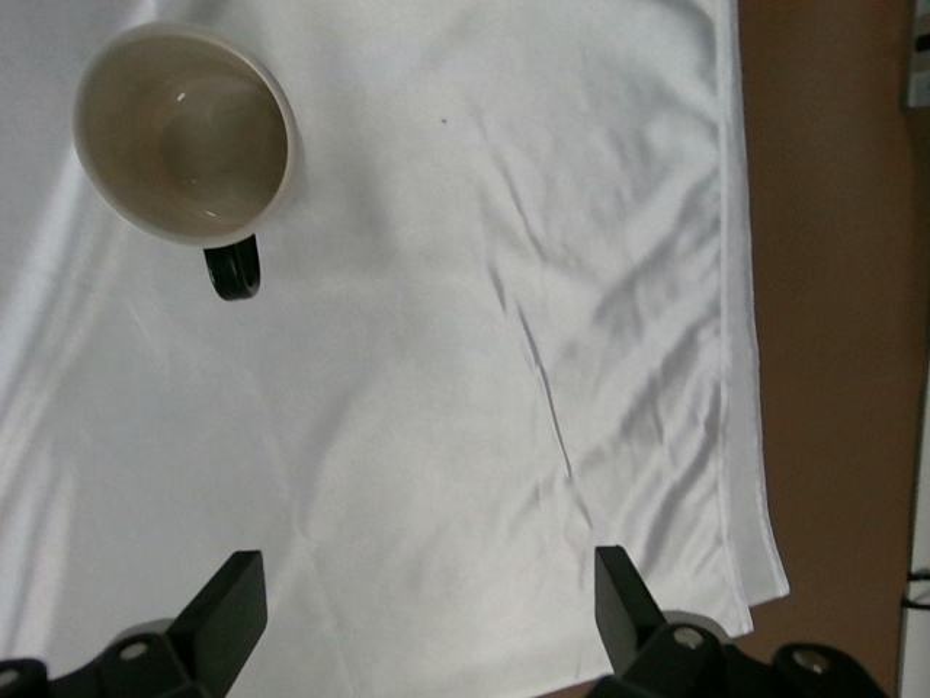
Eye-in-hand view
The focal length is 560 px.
Do the fingers need to come up or go down in the wrist cam's view to aim at the cup?
Options: up | down
up
What's the spacing between the jaw tips and the cloth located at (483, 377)?
Options: 236 mm | 131 mm
236 mm
How far away does the cup sit from the point where this was shot?
Options: 315 mm | 581 mm
315 mm
How far must the arm move sideways so the gripper is aligned with the cup?
Options: 148 mm left | 148 mm right
148 mm left
